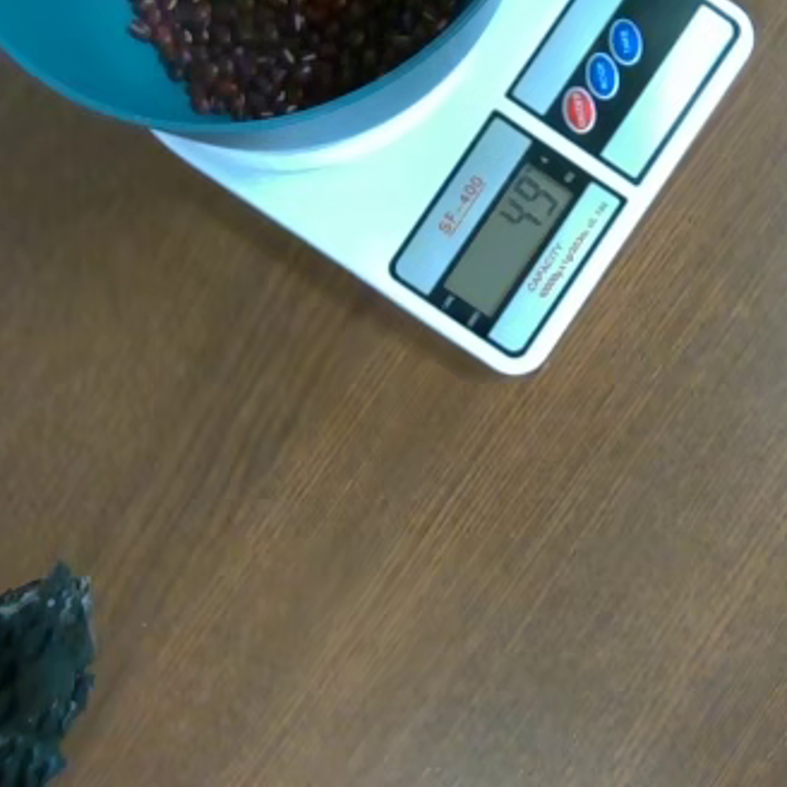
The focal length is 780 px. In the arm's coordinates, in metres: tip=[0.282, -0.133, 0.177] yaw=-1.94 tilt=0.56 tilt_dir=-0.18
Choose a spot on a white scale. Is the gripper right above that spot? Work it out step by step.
White scale: pixel (478, 200)
Where the gripper would land: (519, 498)
Error right in the image ≈ -0.013 m
Error up in the image ≈ 0.103 m
Image right, in the arm's axes = (cos(yaw), sin(yaw)) = (cos(-1.94), sin(-1.94)) = (-0.361, -0.933)
Image up, in the arm's axes = (-sin(yaw), cos(yaw)) = (0.933, -0.361)
Move = error right * image right + error up * image up = -0.013 * (-0.361, -0.933) + 0.103 * (0.933, -0.361) = (0.101, -0.025) m
Goal = tip + move = (0.282, -0.133) + (0.101, -0.025) = (0.383, -0.158) m
Length of the move = sqrt(0.101^2 + (-0.025)^2) = 0.104 m
Lined up (within 0.02 m)? 0.104 >= 0.02, so no
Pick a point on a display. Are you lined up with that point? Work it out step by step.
Display: pixel (521, 221)
Where the gripper would land: (519, 498)
Error right in the image ≈ 0.001 m
Error up in the image ≈ 0.096 m
Image right, in the arm's axes = (cos(yaw), sin(yaw)) = (cos(-1.94), sin(-1.94)) = (-0.361, -0.933)
Image up, in the arm's axes = (-sin(yaw), cos(yaw)) = (0.933, -0.361)
Move = error right * image right + error up * image up = 0.001 * (-0.361, -0.933) + 0.096 * (0.933, -0.361) = (0.089, -0.036) m
Goal = tip + move = (0.282, -0.133) + (0.089, -0.036) = (0.371, -0.169) m
Length of the move = sqrt(0.089^2 + (-0.036)^2) = 0.096 m
Lined up (within 0.02 m)? 0.096 >= 0.02, so no
